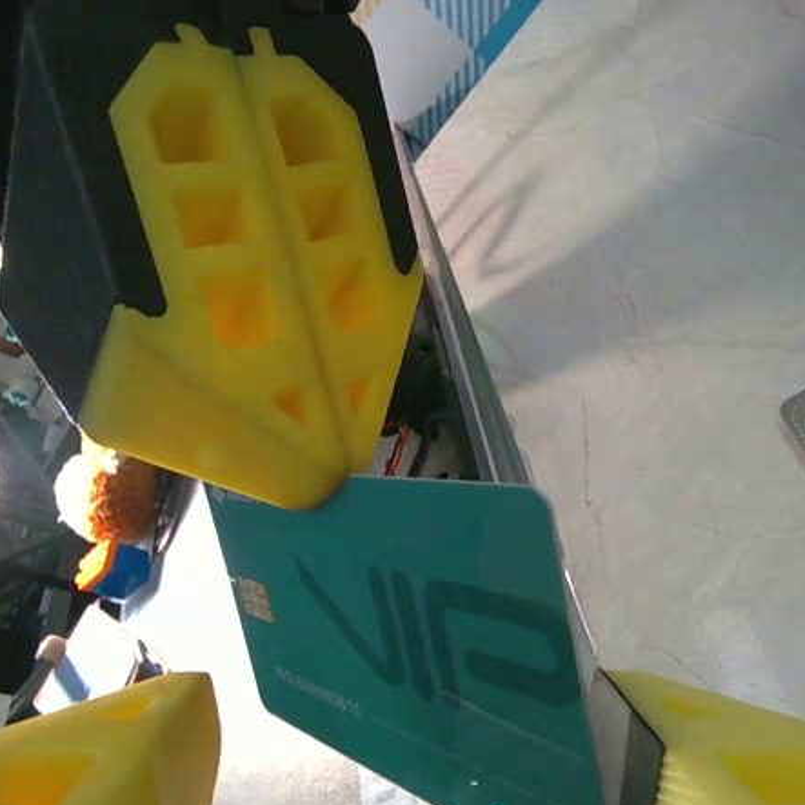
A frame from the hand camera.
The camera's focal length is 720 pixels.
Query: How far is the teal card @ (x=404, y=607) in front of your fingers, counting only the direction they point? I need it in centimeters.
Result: 1.3 cm
